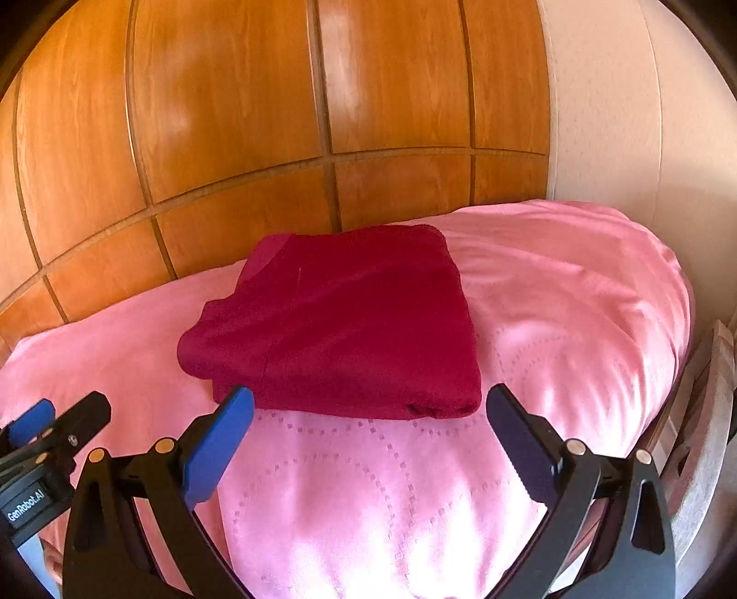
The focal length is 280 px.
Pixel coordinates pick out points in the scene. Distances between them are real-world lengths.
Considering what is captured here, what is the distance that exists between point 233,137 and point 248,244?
23.2 cm

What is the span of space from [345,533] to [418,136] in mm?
712

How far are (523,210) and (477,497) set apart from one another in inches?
24.85

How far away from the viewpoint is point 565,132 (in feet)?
2.191

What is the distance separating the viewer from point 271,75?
38.5 centimetres

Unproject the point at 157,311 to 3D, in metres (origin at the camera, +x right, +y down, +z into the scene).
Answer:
(-0.358, 0.001, 0.381)

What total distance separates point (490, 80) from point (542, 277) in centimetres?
64.1

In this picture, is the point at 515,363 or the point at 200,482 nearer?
the point at 200,482

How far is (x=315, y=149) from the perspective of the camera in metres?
0.512

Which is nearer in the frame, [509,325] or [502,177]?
[509,325]

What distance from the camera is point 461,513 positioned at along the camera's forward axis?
0.130m

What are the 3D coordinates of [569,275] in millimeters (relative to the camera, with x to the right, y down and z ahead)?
(283, -51, 333)

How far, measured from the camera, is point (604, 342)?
8.91 inches

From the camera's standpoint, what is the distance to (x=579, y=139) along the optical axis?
0.637 metres

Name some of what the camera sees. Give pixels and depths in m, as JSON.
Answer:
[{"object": "pink bed", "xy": [576, 295], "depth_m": 0.296}]

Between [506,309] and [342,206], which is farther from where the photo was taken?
[342,206]

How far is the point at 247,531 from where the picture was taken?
0.394 feet

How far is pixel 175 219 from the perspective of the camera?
464 mm
